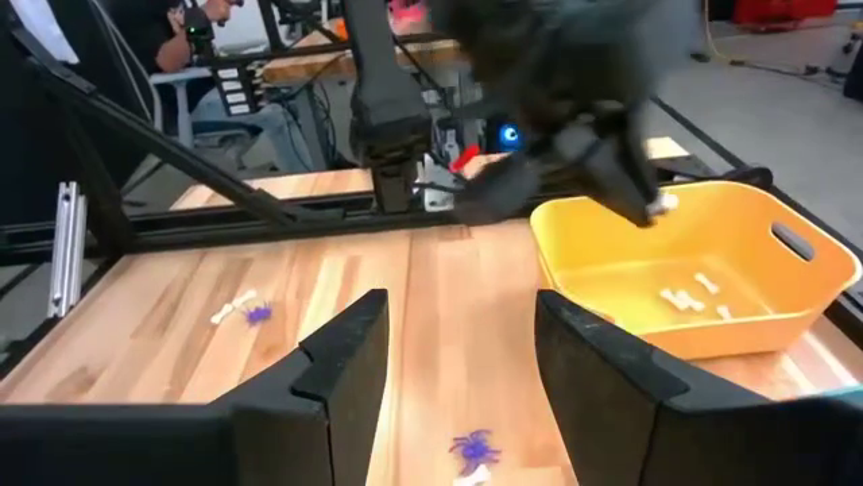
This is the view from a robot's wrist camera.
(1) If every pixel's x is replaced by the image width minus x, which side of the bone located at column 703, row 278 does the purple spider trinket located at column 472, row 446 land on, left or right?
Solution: Right.
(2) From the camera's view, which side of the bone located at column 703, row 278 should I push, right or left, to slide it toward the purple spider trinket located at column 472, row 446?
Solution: Right.
